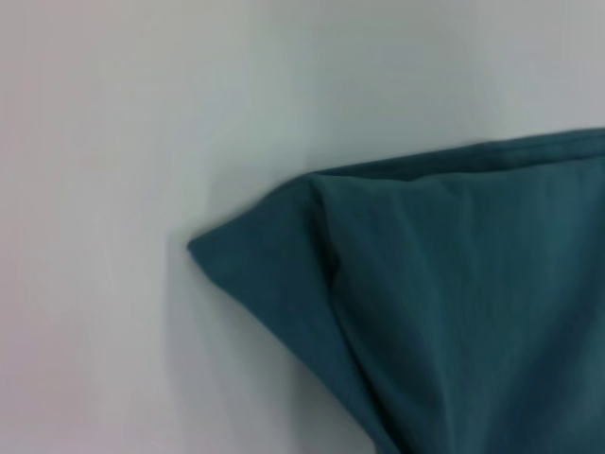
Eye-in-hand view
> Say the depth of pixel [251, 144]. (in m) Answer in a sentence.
The depth is 0.243 m.
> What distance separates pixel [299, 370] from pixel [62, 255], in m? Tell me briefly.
Best guess: 0.098 m.
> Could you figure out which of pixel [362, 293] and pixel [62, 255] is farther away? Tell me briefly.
Looks like pixel [362, 293].
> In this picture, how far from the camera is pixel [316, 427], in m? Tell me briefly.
Looks like 0.224 m.
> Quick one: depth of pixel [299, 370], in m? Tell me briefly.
0.227 m or so.
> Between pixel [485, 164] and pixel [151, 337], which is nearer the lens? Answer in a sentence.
The nearer one is pixel [151, 337].
